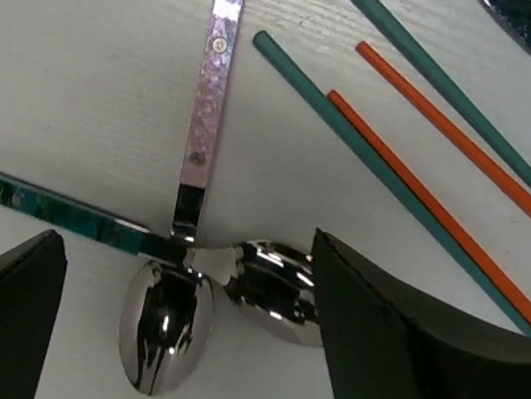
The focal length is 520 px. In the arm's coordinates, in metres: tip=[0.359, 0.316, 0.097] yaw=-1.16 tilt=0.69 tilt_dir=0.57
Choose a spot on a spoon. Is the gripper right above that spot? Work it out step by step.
Spoon: at (170, 304)
Where the gripper would land: (218, 187)
Gap right in the picture ≈ -0.017 m
Gap up in the picture ≈ -0.047 m
Picture right, in the arm's axes = (cos(yaw), sin(yaw)) = (cos(-1.16), sin(-1.16)) = (0.399, -0.917)
Picture up, in the arm's axes = (-sin(yaw), cos(yaw)) = (0.917, 0.399)
Move = gap right · picture right + gap up · picture up = -0.017 · (0.399, -0.917) + (-0.047) · (0.917, 0.399) = (-0.050, -0.003) m
New position = tip + move = (0.359, 0.316) + (-0.050, -0.003) = (0.309, 0.313) m
Distance to move = √((-0.050)² + (-0.003)²) = 0.050 m
Lined up (within 0.02 m)? 0.050 ≥ 0.02, so no
